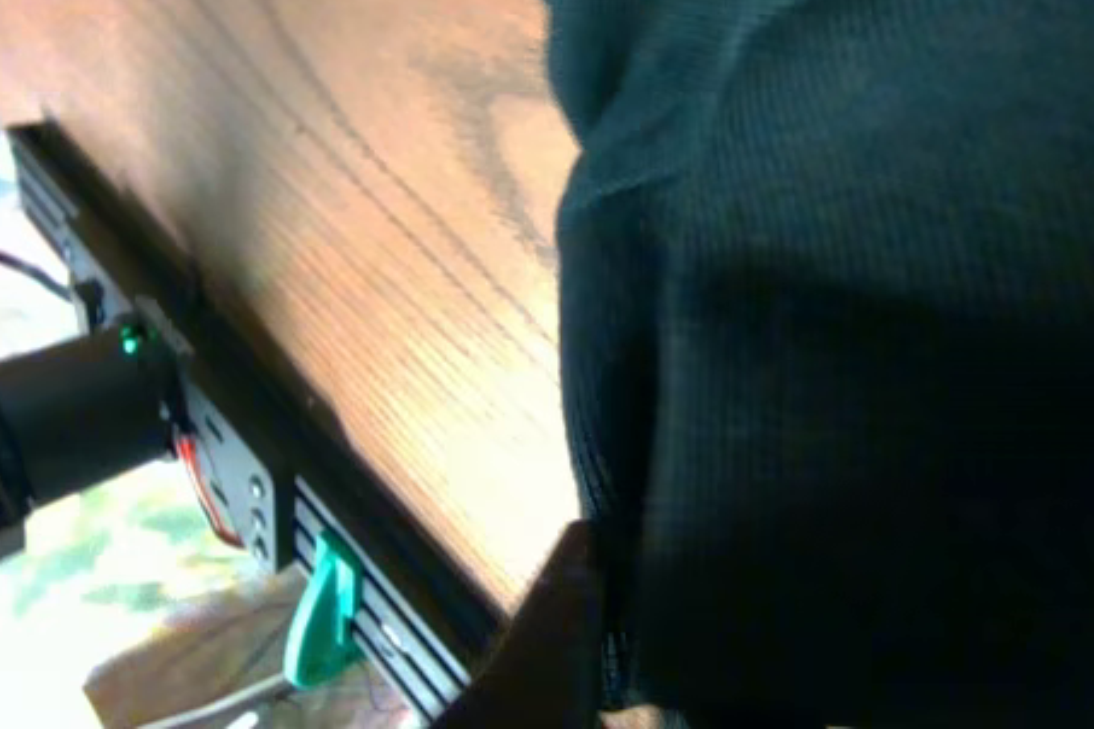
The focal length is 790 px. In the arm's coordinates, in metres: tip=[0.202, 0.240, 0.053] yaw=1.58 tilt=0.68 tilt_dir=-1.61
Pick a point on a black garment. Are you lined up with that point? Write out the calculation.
Black garment: pixel (986, 213)
Spot straight below the gripper: (761, 463)
Gap right in the picture ~ 0.020 m
Gap up in the picture ~ 0.038 m
Picture right, in the arm's axes = (cos(yaw), sin(yaw)) = (cos(1.58), sin(1.58)) = (-0.009, 1.000)
Picture up, in the arm's axes = (-sin(yaw), cos(yaw)) = (-1.000, -0.009)
Move = gap right * picture right + gap up * picture up = 0.020 * (-0.009, 1.000) + 0.038 * (-1.000, -0.009) = (-0.038, 0.020) m
Target = tip + move = (0.202, 0.240) + (-0.038, 0.020) = (0.164, 0.260) m
Distance to move = sqrt((-0.038)**2 + 0.020**2) = 0.043 m
Lined up (within 0.02 m)? 0.043 >= 0.02, so no
